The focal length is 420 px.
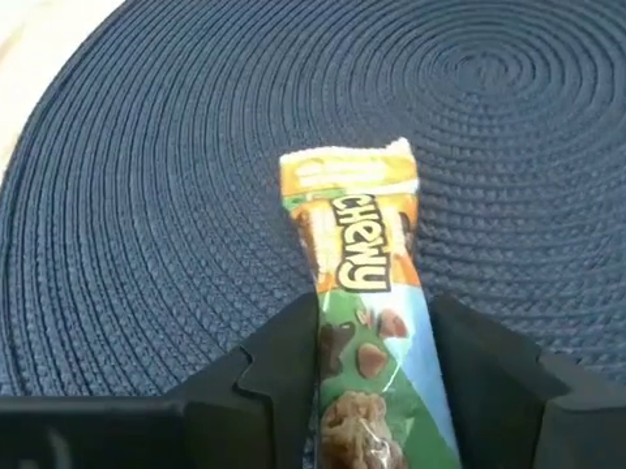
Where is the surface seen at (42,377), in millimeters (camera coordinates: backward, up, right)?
(-121, -40, -76)

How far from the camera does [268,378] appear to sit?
64 mm

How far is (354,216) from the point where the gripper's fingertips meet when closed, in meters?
0.03

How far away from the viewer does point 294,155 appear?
13.1 cm

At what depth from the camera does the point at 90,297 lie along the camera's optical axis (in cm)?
13.3

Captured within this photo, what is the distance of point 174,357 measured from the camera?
4.63 inches

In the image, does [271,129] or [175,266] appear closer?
[175,266]

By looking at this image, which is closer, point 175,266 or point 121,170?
point 175,266

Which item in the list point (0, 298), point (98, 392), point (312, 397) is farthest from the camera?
point (0, 298)

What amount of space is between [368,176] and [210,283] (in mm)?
56

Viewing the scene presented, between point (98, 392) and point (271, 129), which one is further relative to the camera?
point (271, 129)

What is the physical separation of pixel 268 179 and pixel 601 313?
10.6 cm

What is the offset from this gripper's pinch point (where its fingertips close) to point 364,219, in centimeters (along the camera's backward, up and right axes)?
(-0.3, 2.4, -0.2)

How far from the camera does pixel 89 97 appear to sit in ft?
0.63

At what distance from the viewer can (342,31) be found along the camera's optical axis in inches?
7.42

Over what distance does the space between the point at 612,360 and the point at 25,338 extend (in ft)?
0.53

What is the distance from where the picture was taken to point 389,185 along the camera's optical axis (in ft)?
0.39

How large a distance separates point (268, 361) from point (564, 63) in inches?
6.25

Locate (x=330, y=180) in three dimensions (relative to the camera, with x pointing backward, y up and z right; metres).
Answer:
(-0.122, 0.015, 0.005)

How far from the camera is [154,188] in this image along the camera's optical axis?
0.505ft

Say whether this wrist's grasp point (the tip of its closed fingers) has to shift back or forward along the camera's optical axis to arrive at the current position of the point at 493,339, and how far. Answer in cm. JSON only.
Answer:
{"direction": "back", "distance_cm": 3.1}

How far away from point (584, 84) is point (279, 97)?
0.372ft

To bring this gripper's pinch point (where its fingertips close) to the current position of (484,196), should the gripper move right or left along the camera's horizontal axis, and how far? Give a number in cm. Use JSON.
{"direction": "right", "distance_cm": 3.7}

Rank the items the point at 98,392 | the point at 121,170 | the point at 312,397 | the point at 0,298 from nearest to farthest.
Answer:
the point at 312,397
the point at 98,392
the point at 0,298
the point at 121,170

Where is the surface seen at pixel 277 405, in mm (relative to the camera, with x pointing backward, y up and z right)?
(-65, -26, -5)

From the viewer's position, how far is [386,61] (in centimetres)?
17.2

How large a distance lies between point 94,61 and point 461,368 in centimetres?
21.1
